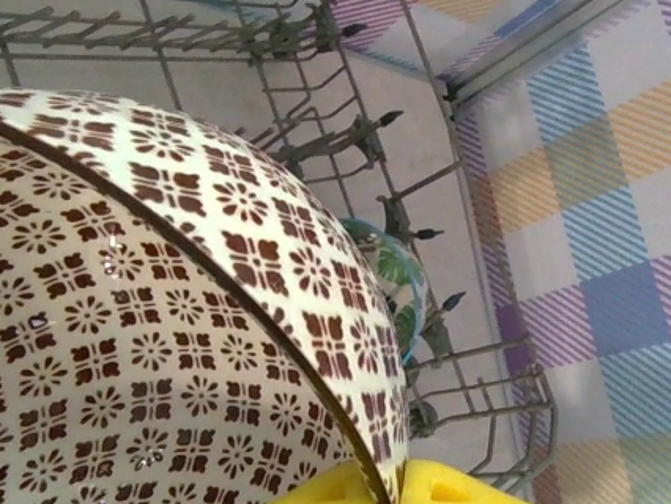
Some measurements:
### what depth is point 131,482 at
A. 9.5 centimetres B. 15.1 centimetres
B

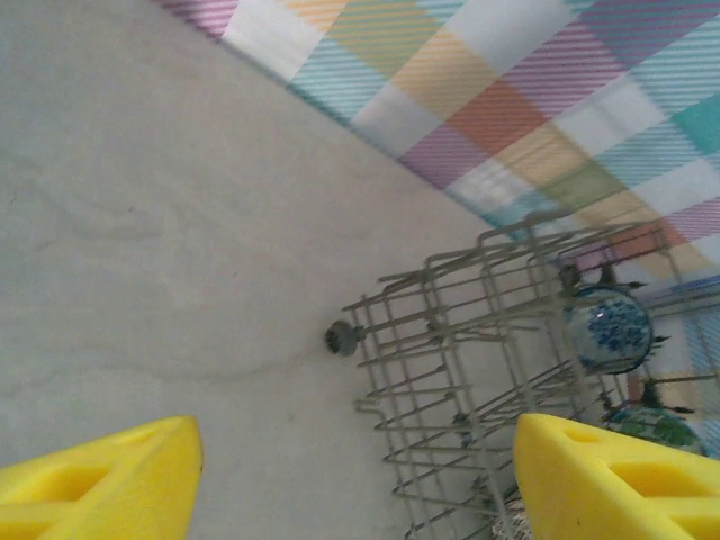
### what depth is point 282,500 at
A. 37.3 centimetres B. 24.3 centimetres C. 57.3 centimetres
A

